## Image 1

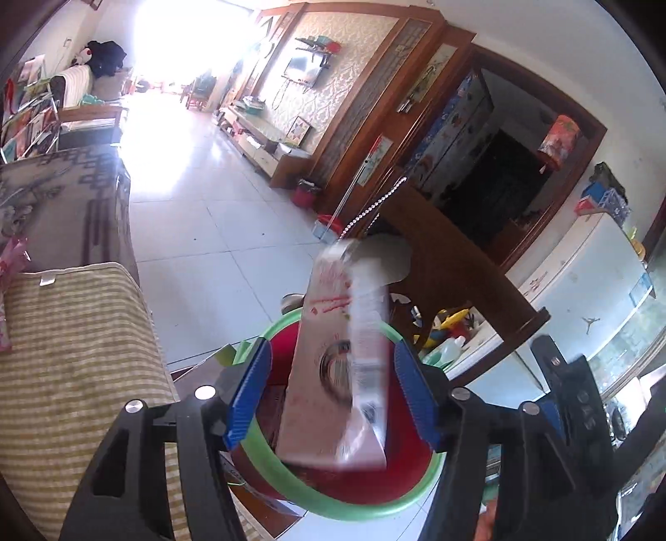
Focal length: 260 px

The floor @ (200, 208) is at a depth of 1.6 m.
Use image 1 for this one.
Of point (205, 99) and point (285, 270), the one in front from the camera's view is point (285, 270).
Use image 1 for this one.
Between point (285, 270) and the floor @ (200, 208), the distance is 0.8 m.
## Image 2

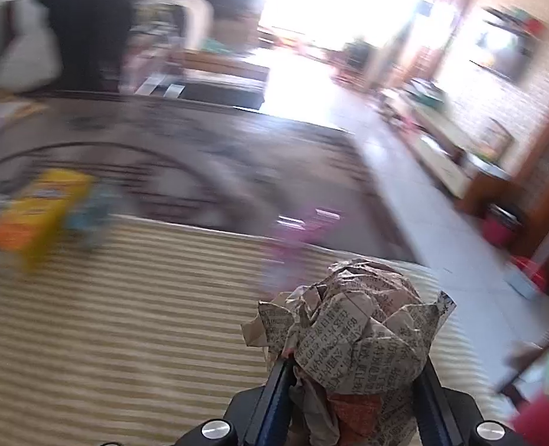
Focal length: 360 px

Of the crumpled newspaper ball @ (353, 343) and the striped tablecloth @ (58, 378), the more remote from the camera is the striped tablecloth.
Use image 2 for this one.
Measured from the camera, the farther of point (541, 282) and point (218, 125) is point (541, 282).
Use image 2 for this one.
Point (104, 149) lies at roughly 0.5 m from the camera.
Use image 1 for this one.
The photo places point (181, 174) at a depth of 1.8 m.
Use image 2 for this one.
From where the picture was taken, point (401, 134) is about 3.4 m away.
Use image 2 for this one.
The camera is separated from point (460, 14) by 3.1 m.
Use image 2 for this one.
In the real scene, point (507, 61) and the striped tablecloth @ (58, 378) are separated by 3.4 m, point to point.
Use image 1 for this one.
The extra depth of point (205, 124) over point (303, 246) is 1.1 m.
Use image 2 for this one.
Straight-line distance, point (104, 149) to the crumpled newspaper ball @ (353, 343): 0.5 m.
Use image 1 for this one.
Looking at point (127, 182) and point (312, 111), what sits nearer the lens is point (127, 182).
